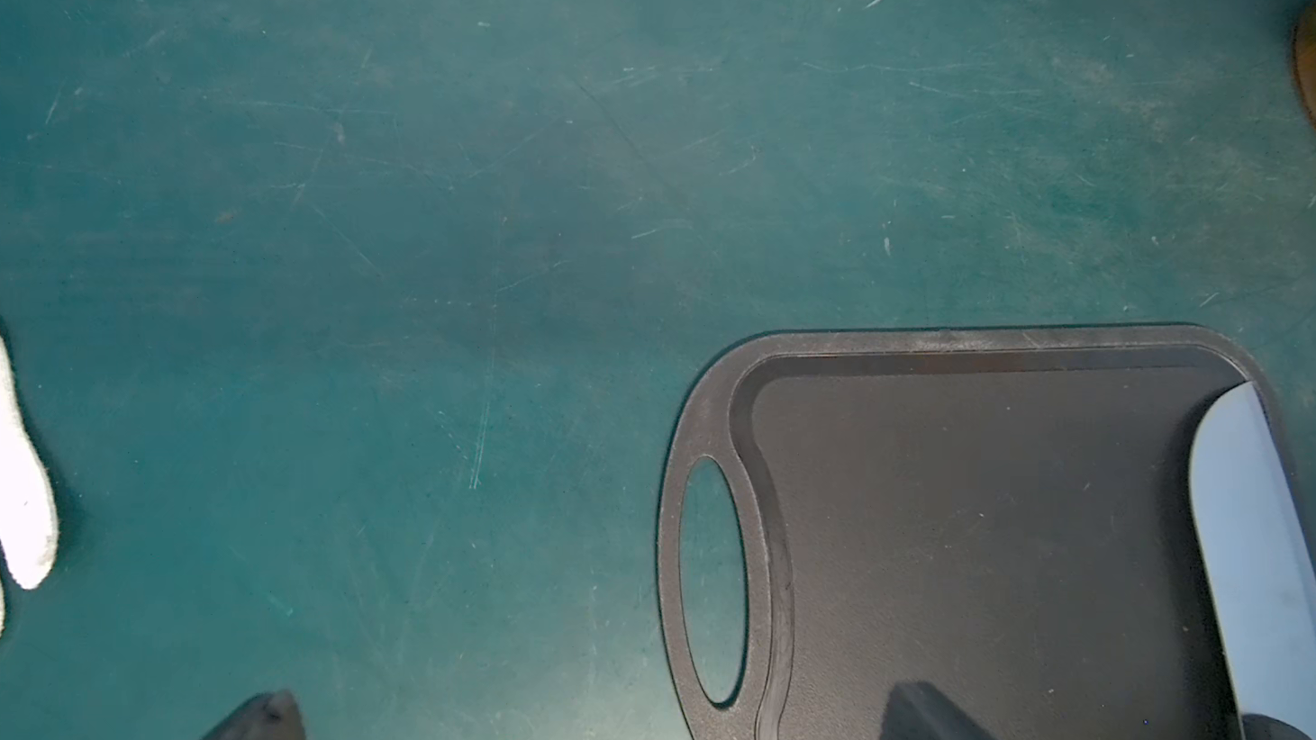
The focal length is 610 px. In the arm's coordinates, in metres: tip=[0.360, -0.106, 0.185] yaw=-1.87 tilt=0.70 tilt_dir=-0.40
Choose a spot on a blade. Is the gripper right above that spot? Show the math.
Blade: pixel (1275, 636)
Spot straight below the gripper: (563, 559)
Error right in the picture ≈ 0.326 m
Error up in the picture ≈ -0.035 m
Picture right, in the arm's axes = (cos(yaw), sin(yaw)) = (cos(-1.87), sin(-1.87)) = (-0.295, -0.956)
Picture up, in the arm's axes = (-sin(yaw), cos(yaw)) = (0.956, -0.295)
Move = error right × picture right + error up × picture up = 0.326 × (-0.295, -0.956) + (-0.035) × (0.956, -0.295) = (-0.130, -0.301) m
Target = tip + move = (0.360, -0.106) + (-0.130, -0.301) = (0.230, -0.407) m
Distance to move = √((-0.130)² + (-0.301)²) = 0.328 m
Lined up (within 0.02 m)? 0.328 ≥ 0.02, so no
